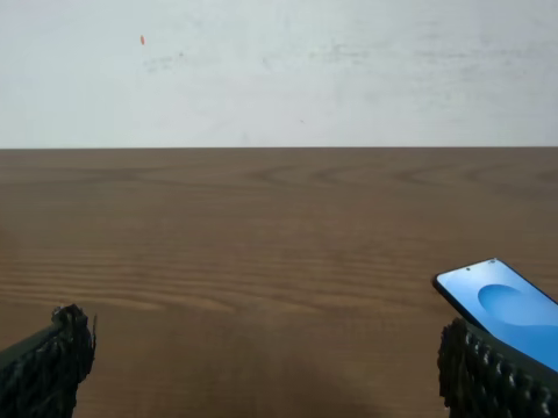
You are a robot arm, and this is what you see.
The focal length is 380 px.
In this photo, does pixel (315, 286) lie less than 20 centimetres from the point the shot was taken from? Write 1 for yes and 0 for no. 0
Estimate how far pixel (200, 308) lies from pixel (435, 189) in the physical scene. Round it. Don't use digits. thirty-four centimetres
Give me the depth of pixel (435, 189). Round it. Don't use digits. forty-nine centimetres
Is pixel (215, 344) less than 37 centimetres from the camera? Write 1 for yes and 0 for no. 1
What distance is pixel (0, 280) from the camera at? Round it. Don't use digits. thirty-five centimetres
